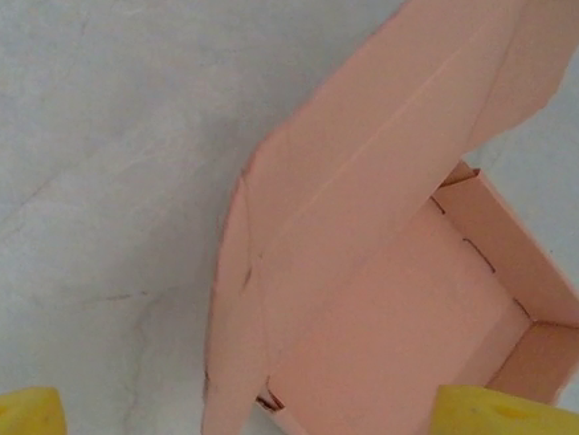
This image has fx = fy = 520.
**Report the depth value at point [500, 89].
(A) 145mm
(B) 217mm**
B

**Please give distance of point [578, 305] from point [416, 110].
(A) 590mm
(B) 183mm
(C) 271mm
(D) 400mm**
B

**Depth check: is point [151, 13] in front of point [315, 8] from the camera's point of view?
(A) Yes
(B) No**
A

